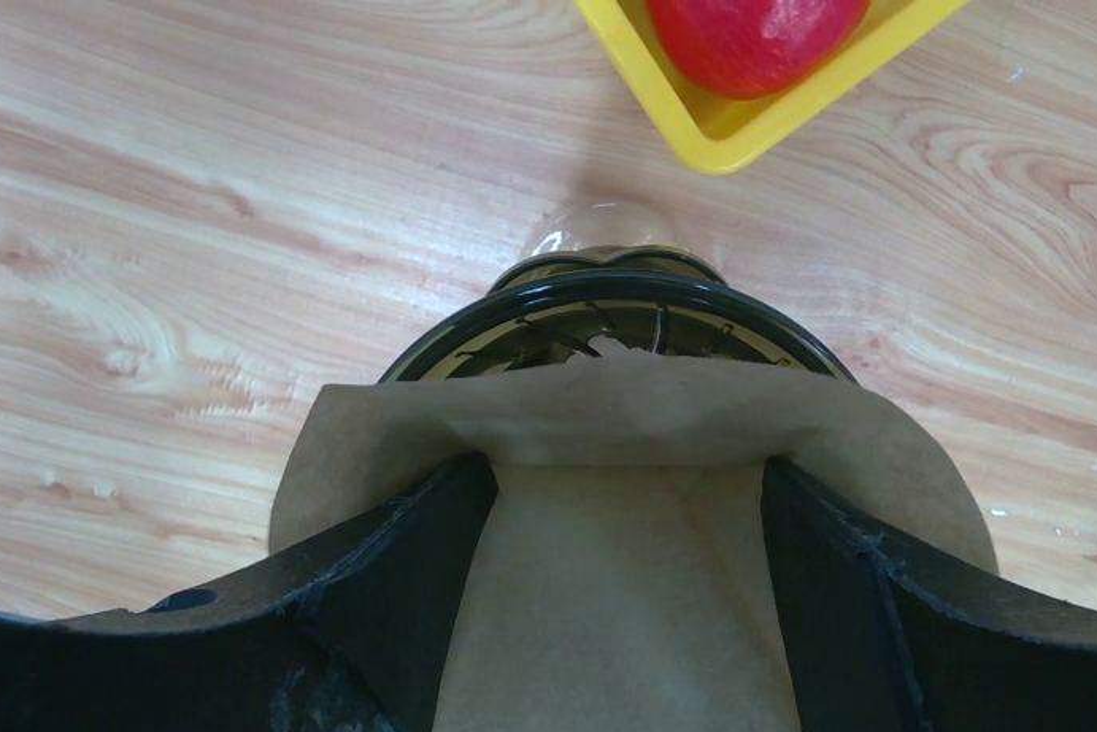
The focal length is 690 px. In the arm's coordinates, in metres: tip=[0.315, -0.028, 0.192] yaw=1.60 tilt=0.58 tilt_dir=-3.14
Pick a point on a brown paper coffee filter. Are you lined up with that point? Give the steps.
Brown paper coffee filter: pixel (618, 650)
Where the gripper would land: (617, 467)
Offset right in the image ≈ -0.001 m
Offset up in the image ≈ -0.024 m
Image right, in the arm's axes = (cos(yaw), sin(yaw)) = (cos(1.60), sin(1.60)) = (-0.029, 1.000)
Image up, in the arm's axes = (-sin(yaw), cos(yaw)) = (-1.000, -0.029)
Move = offset right × image right + offset up × image up = -0.001 × (-0.029, 1.000) + (-0.024) × (-1.000, -0.029) = (0.024, 0.000) m
Target = tip + move = (0.315, -0.028) + (0.024, 0.000) = (0.339, -0.028) m
Length of the move = √(0.024² + 0.000²) = 0.024 m
Lined up (within 0.02 m)? 0.024 ≥ 0.02, so no
